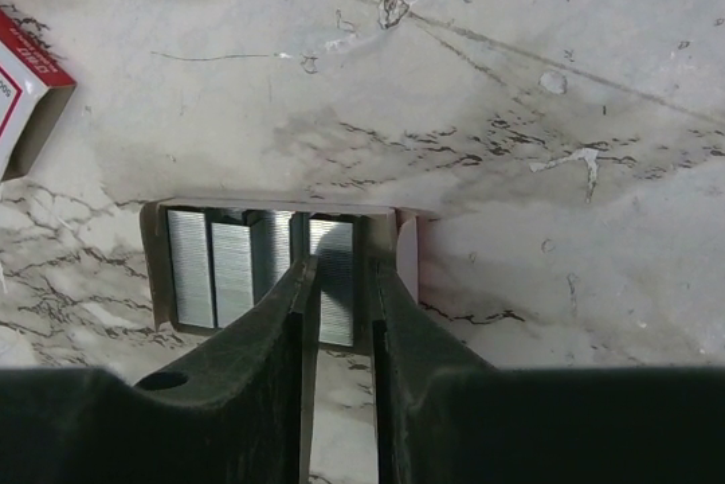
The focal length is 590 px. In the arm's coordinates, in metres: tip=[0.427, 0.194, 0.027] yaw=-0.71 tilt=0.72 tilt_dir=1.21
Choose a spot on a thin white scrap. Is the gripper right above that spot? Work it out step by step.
Thin white scrap: at (588, 153)
Where the gripper would land: (348, 268)
Gap right in the image ≈ 0.056 m
Gap up in the image ≈ 0.030 m
Image right, in the arm's axes = (cos(yaw), sin(yaw)) = (cos(-0.71), sin(-0.71)) = (0.758, -0.652)
Image up, in the arm's axes = (-sin(yaw), cos(yaw)) = (0.652, 0.758)
Move = gap right * image right + gap up * image up = 0.056 * (0.758, -0.652) + 0.030 * (0.652, 0.758) = (0.062, -0.014) m
Target = tip + move = (0.427, 0.194) + (0.062, -0.014) = (0.489, 0.180) m
Length of the move = sqrt(0.062^2 + (-0.014)^2) = 0.064 m
Lined up (within 0.02 m)? 0.064 >= 0.02, so no
